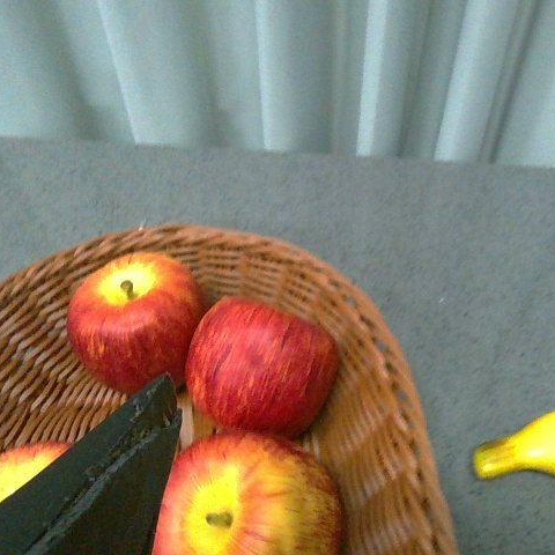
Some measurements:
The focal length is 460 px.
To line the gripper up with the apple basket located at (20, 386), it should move 17.0 cm to the left and 10.1 cm down.
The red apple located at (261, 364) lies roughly 9.7 cm from the fingertips.
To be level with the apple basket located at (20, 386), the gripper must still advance 10.9 cm.
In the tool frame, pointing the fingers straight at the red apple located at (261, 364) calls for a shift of 3.3 cm to the left and 5.6 cm down.
